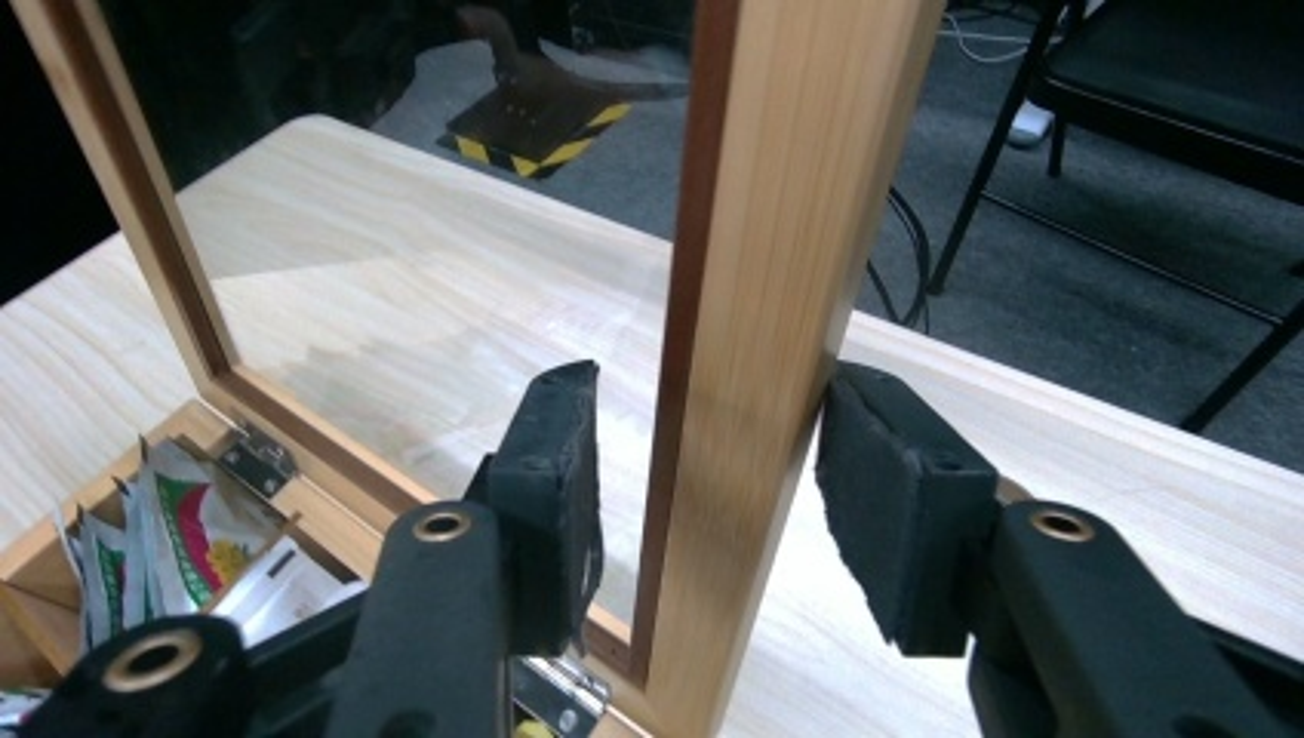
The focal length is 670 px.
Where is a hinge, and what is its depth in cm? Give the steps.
Pixel: (256, 459)
Opposite edges: (241, 482), (271, 440)
Apparent size = √((271 − 241)² + (482 − 440)²) = 52 px
True size ≈ 1.9 cm
Distance = focal length × true size / apparent size = 670 × 1.9 / 52 = 24.5 cm
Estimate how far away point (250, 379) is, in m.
0.237
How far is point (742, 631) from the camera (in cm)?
12.9
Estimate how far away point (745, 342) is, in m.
0.079
